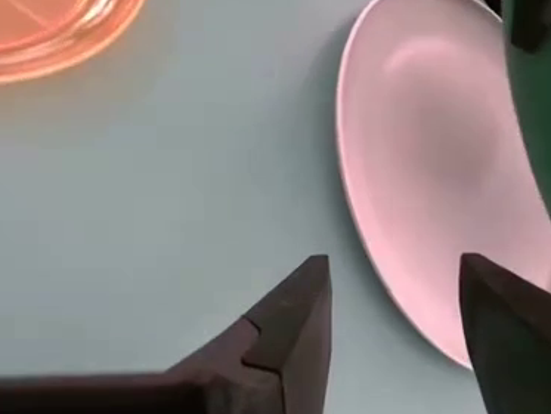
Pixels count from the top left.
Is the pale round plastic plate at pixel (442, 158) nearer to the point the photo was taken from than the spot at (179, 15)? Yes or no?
no
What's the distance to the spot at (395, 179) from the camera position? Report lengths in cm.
approx. 27 cm
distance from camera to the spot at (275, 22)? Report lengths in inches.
approx. 10 in
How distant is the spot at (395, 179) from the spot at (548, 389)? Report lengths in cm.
approx. 21 cm
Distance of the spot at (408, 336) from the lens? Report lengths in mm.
approx. 248 mm
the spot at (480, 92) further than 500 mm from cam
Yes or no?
no
